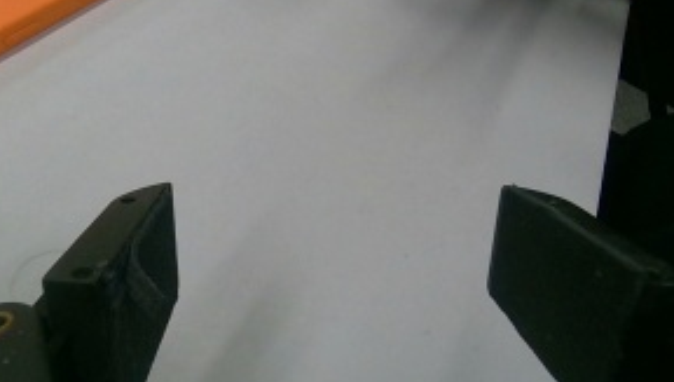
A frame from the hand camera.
[request] Say the depth of the surface at (593, 226).
[reply] Looks like 8.9 centimeters.
[request] Say the depth of the surface at (235, 216).
[reply] Looks like 18.3 centimeters.
[request] Say the depth of the surface at (47, 254).
[reply] Looks like 15.2 centimeters.
[request] Say the depth of the surface at (492, 336).
[reply] Looks like 18.7 centimeters.
[request] Say the depth of the surface at (216, 336).
[reply] Looks like 15.5 centimeters.
